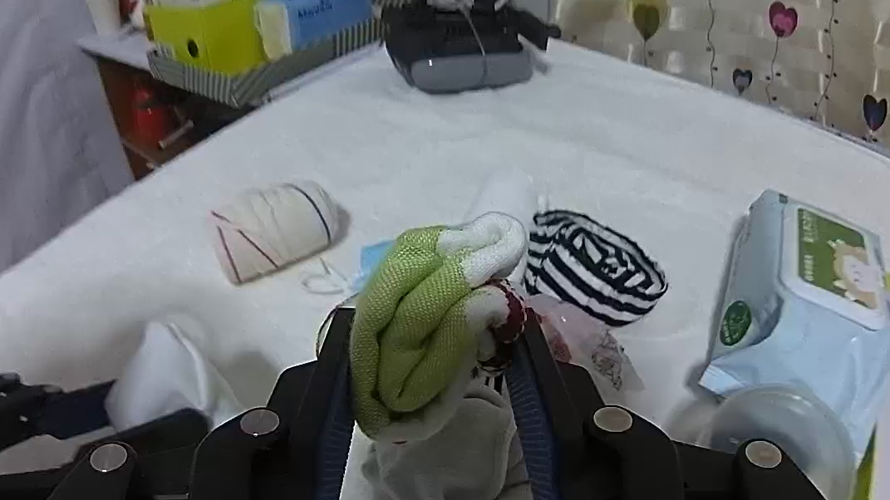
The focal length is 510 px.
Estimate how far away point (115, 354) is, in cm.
24.6
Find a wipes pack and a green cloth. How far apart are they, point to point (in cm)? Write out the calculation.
Wipes pack: at (803, 314), depth: about 17.3 cm
Green cloth: at (411, 340), depth: about 10.0 cm
Difference across the image: about 16.7 cm
Depth difference = 17.3 - 10.0 = 7.3 cm
Total distance = sqrt(difference across the image^2 + depth difference^2) = sqrt(16.7^2 + 7.3^2) = 18.2 cm
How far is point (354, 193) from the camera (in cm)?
36.7
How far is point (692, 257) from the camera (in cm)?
29.9
